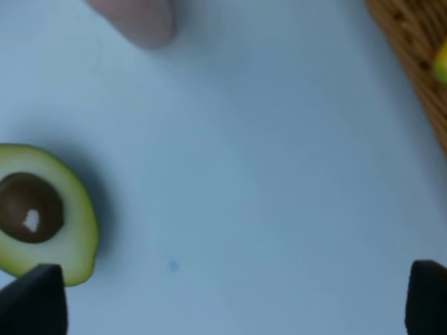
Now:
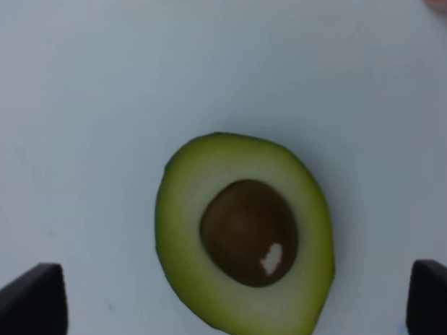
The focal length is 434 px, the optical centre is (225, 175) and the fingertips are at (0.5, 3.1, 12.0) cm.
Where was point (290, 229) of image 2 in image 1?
[55, 201]
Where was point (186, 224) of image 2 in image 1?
out of view
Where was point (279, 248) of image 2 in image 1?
[36, 213]
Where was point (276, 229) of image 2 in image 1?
[38, 203]
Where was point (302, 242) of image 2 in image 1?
[69, 210]
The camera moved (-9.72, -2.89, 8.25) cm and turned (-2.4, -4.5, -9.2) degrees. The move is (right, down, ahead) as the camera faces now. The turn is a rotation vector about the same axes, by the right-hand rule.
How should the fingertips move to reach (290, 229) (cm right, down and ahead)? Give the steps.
Match in image 1: (55, 201)
Lens distortion: small
With the camera's turn undone = (55, 201) rotated by (2.4, 4.5, 9.2) degrees = (93, 158)
Parallax in x = 93 - 290 = -197 px
Pixels from centre = 93 - 225 = -132 px
Depth = (focal length * move right - pixels from centre * move ahead) / parallax = (434 * (-9.72) - (-132) * 8.25) / (-197) = (-4218.48 - (-1089)) / (-197) = -3129.48 / (-197) = 15.9 cm
Right of the camera = (x - centre x) * depth / focal length = (290 - 225) * 15.9 / 434 = 2.4 cm
Down from the camera = (y - centre y) * depth / focal length = (229 - 175) * 15.9 / 434 = 2.0 cm
From the fingertips = (right, down, depth) - fingertips = (2.4, 2.0, 15.9) - (0.5, 3.1, 12.0) = (1.9, -1.1, 3.9) cm
Between the fingers? no
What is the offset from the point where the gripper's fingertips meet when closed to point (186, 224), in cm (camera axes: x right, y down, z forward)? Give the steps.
Match in image 1: out of view, so can't triangulate
Depth: about 16.4 cm
Right of the camera = (x - centre x) * depth / focal length = (186 - 225) * 16.4 / 434 = -1.5 cm
Down from the camera = (y - centre y) * depth / focal length = (224 - 175) * 16.4 / 434 = 1.9 cm
From the fingertips = (right, down, depth) - fingertips = (-1.5, 1.9, 16.4) - (0.5, 3.1, 12.0) = (-2.0, -1.2, 4.4) cm
Between the fingers? no
